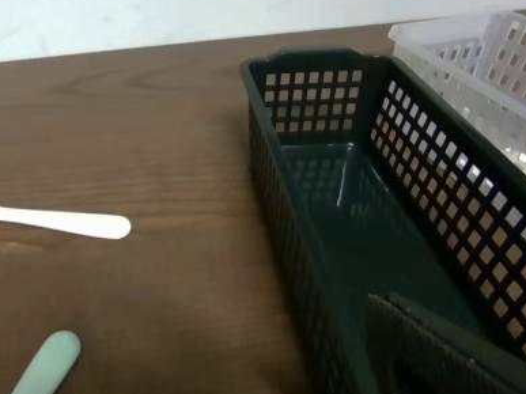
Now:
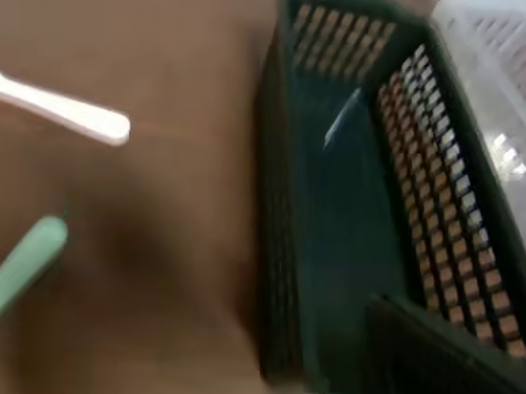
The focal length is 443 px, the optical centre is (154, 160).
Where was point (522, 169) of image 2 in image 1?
out of view
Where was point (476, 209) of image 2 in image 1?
[511, 209]
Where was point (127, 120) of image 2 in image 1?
[126, 220]
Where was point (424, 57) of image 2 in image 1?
[399, 89]
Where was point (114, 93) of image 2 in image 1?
[110, 198]
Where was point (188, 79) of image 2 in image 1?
[180, 171]
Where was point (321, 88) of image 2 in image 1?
[314, 150]
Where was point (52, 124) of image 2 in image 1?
[52, 240]
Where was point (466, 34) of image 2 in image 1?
[434, 66]
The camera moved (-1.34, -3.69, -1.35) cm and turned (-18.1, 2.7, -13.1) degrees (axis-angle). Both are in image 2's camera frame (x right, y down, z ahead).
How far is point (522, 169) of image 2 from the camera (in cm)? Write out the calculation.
Same point in image 1: out of view, so can't triangulate
Estimated depth ≈ 29.3 cm
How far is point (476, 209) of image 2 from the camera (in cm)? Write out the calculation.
Same point in image 1: (511, 209)
Lens distortion: too large to triangulate
Estimated depth ≈ 26.0 cm
